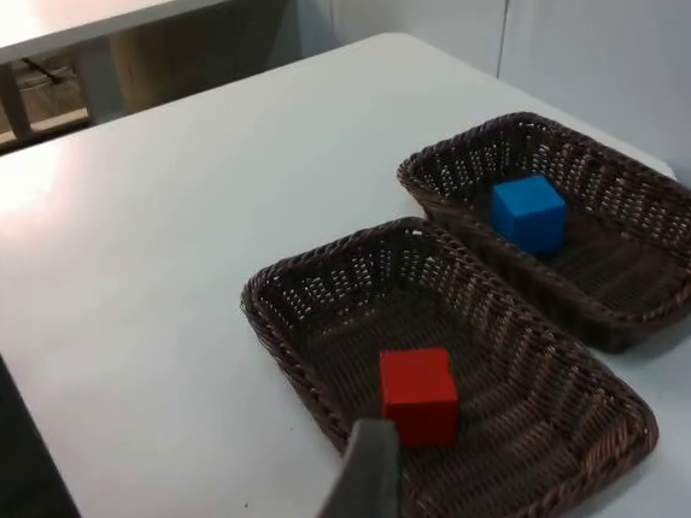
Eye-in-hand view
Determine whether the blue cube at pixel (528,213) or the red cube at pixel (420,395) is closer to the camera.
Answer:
The red cube.
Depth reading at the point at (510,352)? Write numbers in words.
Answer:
Fifty-seven centimetres.
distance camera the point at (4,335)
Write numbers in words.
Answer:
Sixty-four centimetres.
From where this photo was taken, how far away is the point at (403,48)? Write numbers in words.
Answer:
One hundred eight centimetres.
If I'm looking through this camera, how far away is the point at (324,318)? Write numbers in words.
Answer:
Sixty-three centimetres.
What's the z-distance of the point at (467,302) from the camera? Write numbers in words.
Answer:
Sixty-one centimetres.
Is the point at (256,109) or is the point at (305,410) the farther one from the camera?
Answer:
The point at (256,109).
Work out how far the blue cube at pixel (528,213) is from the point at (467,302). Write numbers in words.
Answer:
Eleven centimetres.
